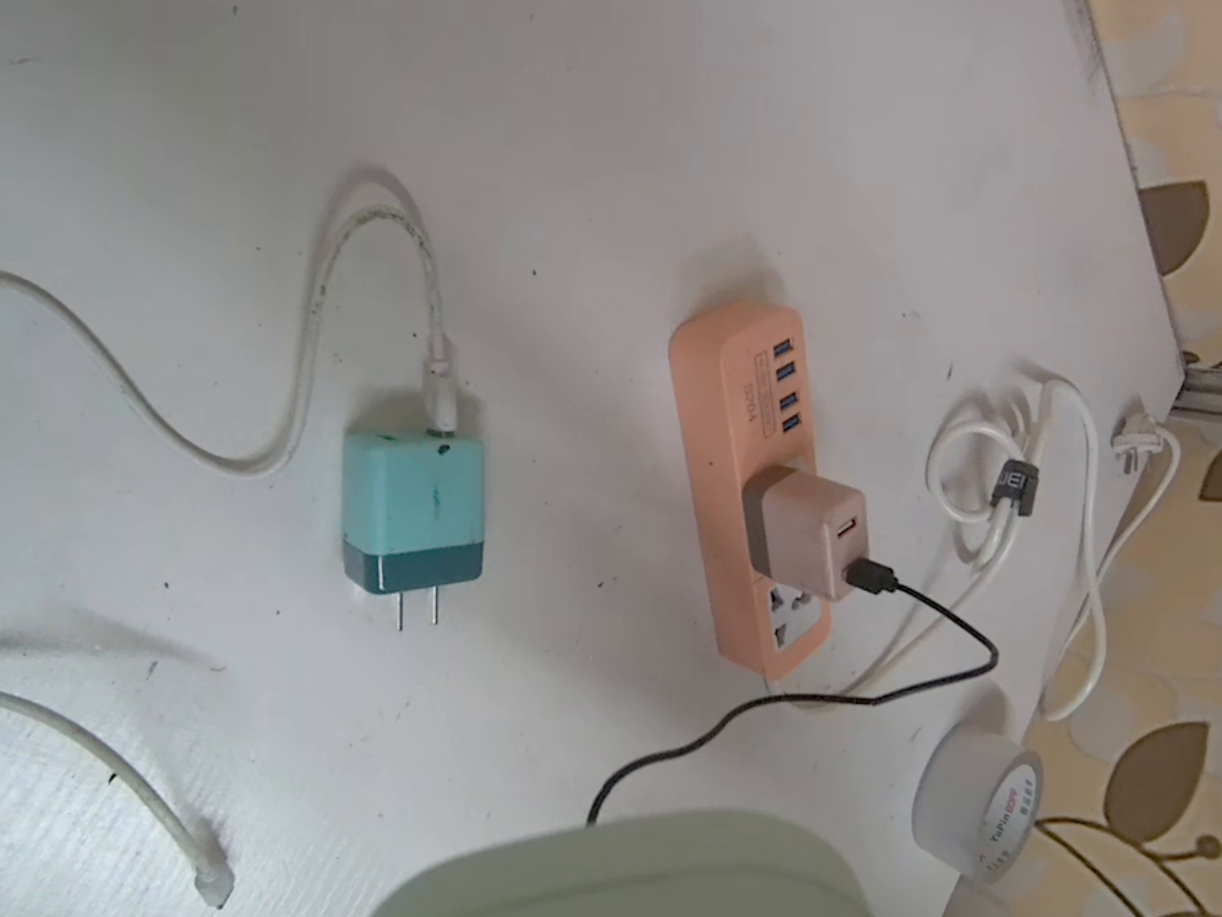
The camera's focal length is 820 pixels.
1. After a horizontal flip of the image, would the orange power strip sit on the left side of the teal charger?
yes
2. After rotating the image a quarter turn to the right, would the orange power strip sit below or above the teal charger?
below
